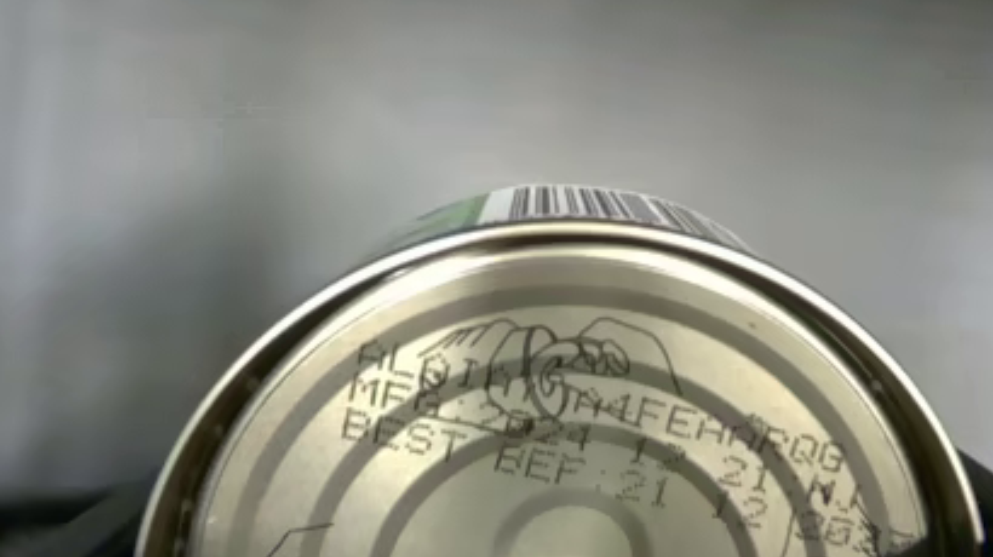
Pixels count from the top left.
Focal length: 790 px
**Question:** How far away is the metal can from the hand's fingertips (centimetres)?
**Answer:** 3.1 centimeters

